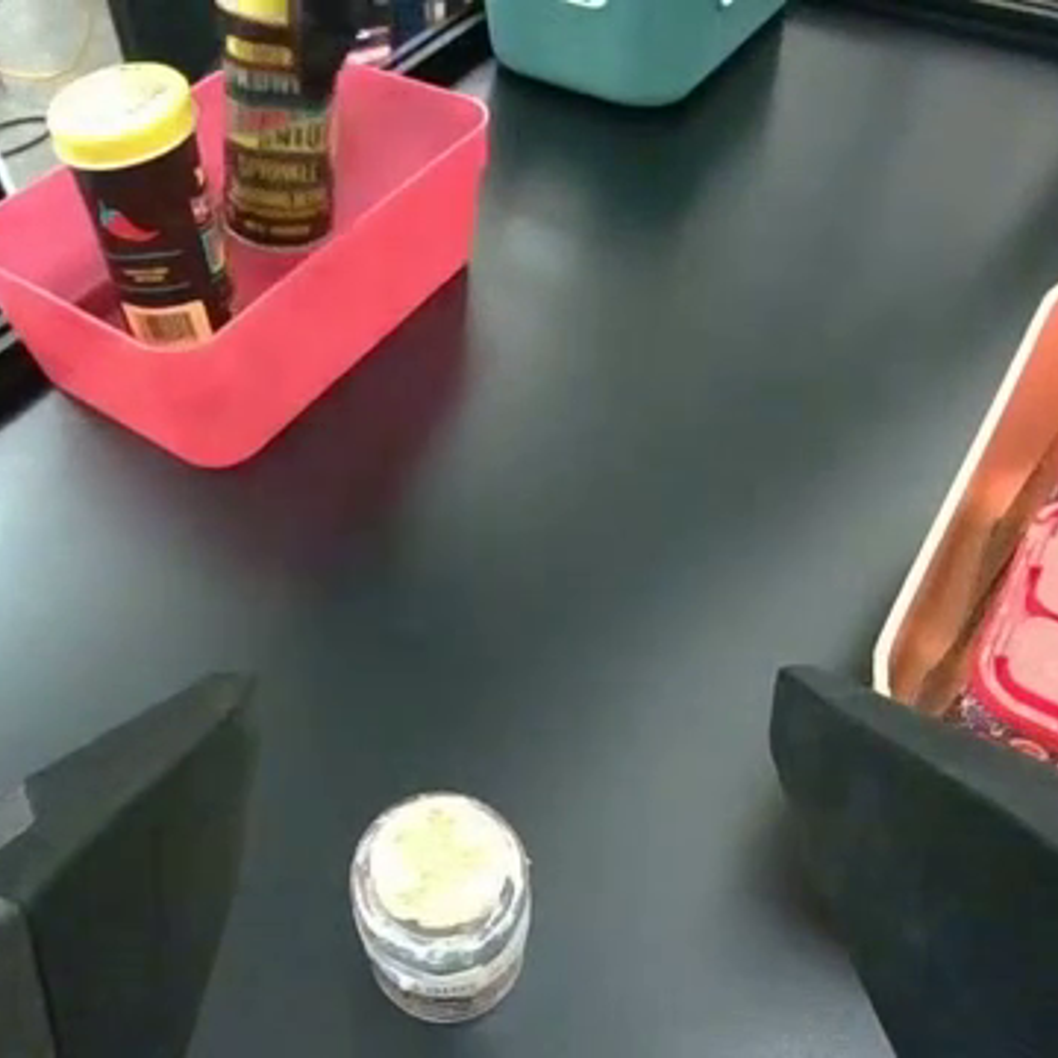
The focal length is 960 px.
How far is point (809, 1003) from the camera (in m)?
0.238
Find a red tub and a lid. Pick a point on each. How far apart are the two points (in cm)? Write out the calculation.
Red tub: pixel (213, 395), depth ≈ 32.4 cm
Lid: pixel (121, 116), depth ≈ 30.9 cm
Offset in the image plane ≈ 9.3 cm
Depth offset = 32.4 - 30.9 = 1.5 cm
Distance = √(offset in the image plane² + depth offset²) = √(9.3² + 1.5²) = 9.4 cm
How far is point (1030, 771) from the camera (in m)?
0.078
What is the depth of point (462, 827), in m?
0.210
